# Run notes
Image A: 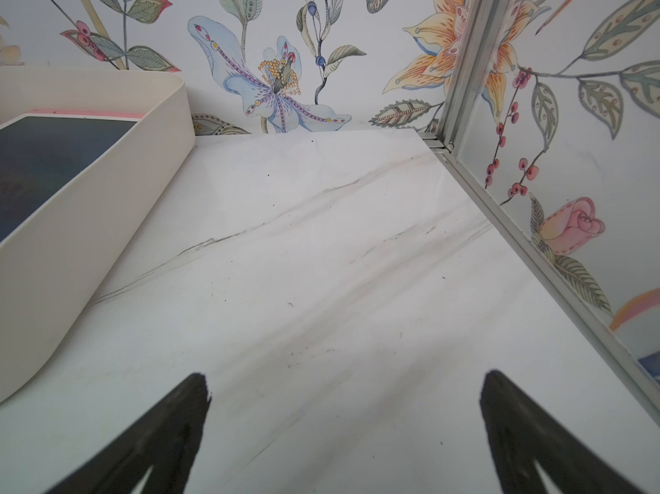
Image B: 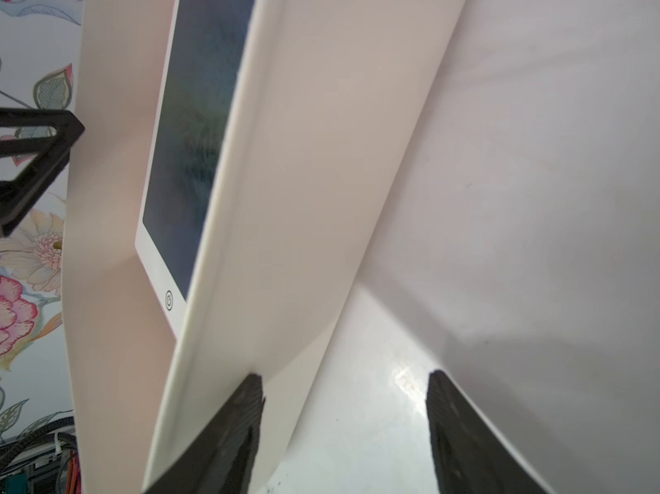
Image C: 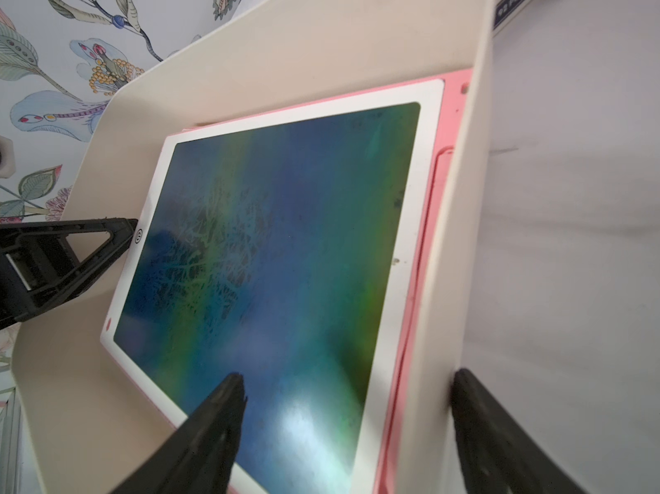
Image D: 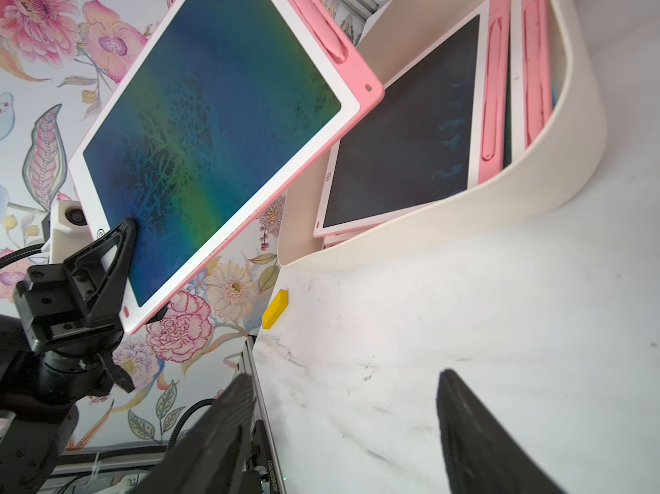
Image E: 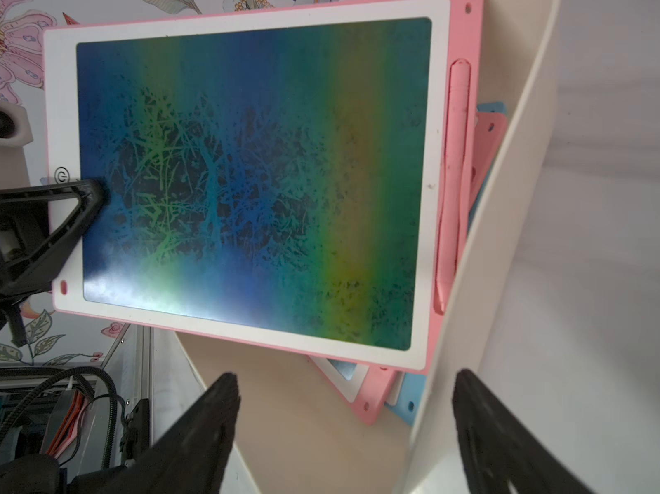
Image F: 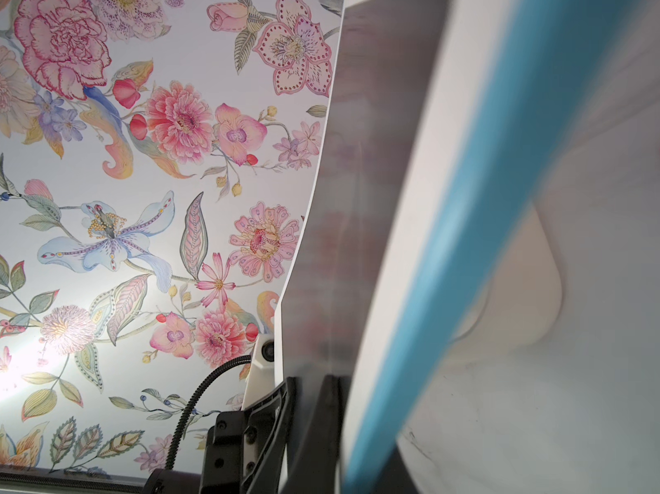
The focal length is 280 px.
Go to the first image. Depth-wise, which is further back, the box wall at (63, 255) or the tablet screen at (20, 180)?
tablet screen
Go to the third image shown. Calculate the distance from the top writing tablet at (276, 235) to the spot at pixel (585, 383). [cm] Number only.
14.5
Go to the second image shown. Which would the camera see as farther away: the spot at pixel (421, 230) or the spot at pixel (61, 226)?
spot at pixel (61, 226)
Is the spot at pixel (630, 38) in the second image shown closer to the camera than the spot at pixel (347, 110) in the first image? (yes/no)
Yes
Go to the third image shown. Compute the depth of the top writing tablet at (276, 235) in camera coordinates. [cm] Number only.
15.4
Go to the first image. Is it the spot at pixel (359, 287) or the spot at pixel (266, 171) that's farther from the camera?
spot at pixel (266, 171)
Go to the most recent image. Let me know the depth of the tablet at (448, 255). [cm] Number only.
4.7
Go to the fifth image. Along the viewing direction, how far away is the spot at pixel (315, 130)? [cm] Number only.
14.4
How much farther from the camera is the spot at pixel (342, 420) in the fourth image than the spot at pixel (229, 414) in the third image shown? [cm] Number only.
22.2
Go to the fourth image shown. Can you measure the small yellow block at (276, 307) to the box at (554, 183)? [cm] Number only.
46.9
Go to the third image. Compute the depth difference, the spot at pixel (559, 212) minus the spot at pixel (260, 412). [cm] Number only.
-2.6
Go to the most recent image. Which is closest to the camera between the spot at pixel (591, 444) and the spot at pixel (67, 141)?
spot at pixel (591, 444)
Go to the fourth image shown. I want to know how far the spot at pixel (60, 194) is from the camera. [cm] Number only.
49.2
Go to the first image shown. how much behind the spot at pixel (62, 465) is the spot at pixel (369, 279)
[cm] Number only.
9.0
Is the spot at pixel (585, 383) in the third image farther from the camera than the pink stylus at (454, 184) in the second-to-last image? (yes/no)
No
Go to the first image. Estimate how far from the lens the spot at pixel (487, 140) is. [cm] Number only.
41.8
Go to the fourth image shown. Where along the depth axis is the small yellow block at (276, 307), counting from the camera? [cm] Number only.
53.5
